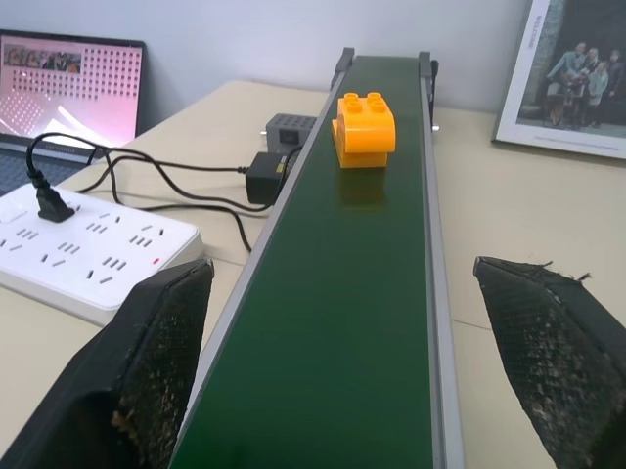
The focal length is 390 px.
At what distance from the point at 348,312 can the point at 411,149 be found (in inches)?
6.68

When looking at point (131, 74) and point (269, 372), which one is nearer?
point (269, 372)

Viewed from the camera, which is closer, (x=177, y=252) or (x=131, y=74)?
(x=177, y=252)

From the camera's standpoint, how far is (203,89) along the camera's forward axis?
2.216 feet

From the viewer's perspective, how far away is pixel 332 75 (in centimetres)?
58.0

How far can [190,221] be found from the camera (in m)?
0.34

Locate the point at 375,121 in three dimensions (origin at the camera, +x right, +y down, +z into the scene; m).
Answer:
(0.040, -0.073, 0.248)

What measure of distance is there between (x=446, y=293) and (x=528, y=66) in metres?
0.38

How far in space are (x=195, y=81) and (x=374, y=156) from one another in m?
0.52

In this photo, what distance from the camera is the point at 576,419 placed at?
0.210 ft

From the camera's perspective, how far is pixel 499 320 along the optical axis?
0.09 meters

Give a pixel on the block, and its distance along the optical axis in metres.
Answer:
(364, 128), 0.247 metres

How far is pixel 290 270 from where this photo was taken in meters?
0.19

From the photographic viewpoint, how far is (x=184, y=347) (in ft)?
0.26

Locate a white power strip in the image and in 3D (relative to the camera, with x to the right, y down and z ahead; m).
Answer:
[89, 245], at (-0.162, 0.008, 0.280)

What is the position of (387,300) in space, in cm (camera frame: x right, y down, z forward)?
(3.4, 3.0, 17.4)

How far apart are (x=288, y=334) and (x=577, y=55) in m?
0.46

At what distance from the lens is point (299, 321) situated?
166 millimetres

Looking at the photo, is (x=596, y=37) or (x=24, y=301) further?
(x=596, y=37)
